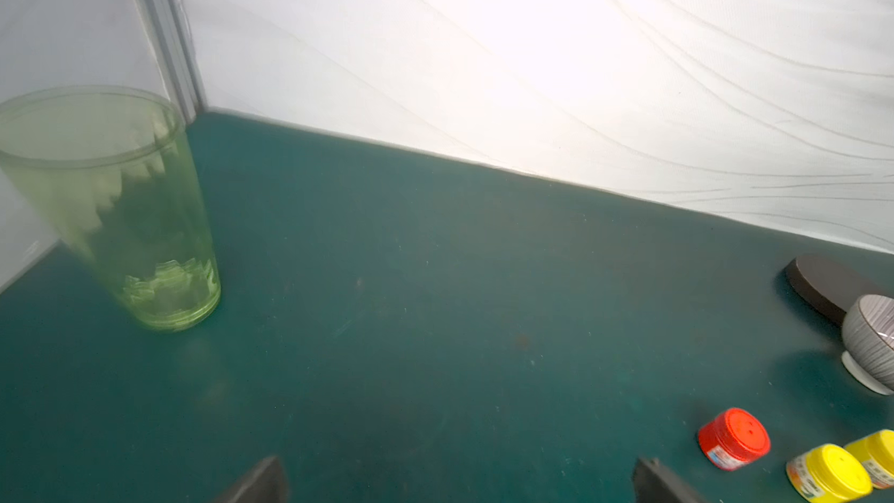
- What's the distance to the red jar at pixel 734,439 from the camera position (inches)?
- Looks like 10.2 inches.
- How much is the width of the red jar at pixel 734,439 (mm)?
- Probably around 44 millimeters.
